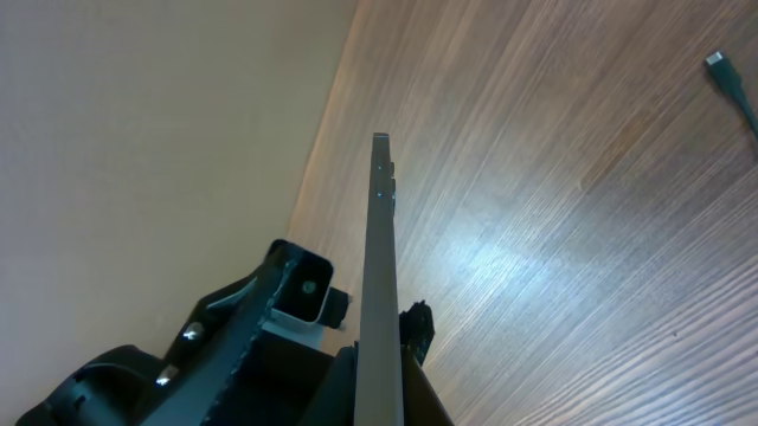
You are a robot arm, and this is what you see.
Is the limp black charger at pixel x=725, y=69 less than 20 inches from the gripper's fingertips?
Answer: Yes.
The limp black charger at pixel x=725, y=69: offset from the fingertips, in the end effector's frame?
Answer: 10.6 inches to the right, then 1.9 inches up, then 9.6 inches forward.
